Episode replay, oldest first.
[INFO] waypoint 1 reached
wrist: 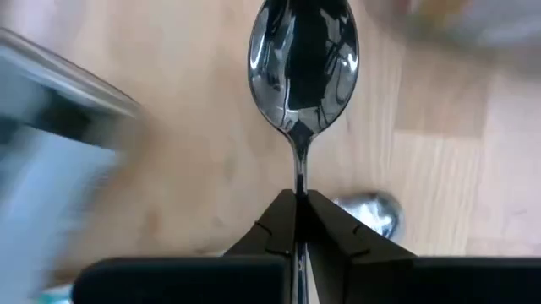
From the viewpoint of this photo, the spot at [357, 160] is fourteen centimetres away.
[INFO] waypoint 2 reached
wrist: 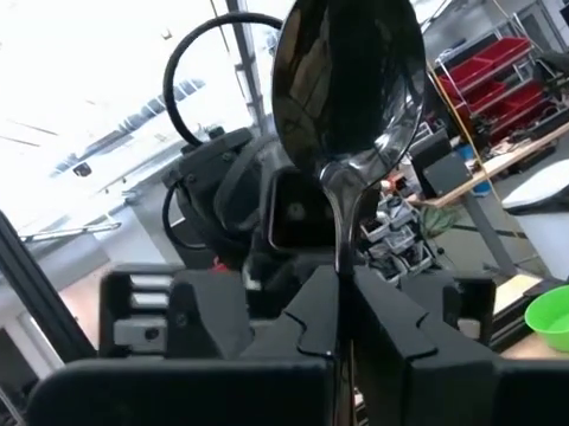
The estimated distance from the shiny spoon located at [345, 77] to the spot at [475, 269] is three hundred ten centimetres.
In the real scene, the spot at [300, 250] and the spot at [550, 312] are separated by fifty-eight centimetres, point to point.
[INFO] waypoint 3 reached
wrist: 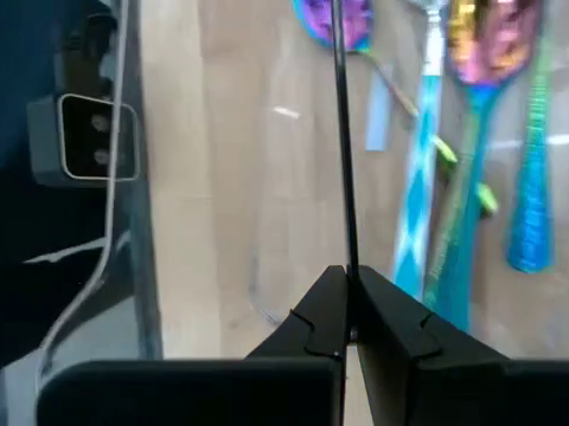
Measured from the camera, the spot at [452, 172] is sixteen centimetres away.
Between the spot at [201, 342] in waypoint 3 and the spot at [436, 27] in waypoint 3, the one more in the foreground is the spot at [436, 27] in waypoint 3.
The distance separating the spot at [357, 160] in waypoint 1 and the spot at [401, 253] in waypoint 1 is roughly eight centimetres.
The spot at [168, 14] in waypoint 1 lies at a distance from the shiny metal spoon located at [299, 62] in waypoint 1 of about eight centimetres.
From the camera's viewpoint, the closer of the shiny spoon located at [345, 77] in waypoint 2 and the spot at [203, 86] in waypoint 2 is the shiny spoon located at [345, 77] in waypoint 2.
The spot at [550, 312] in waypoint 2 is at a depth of fifty-eight centimetres.
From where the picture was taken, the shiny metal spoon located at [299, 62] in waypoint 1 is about ten centimetres away.
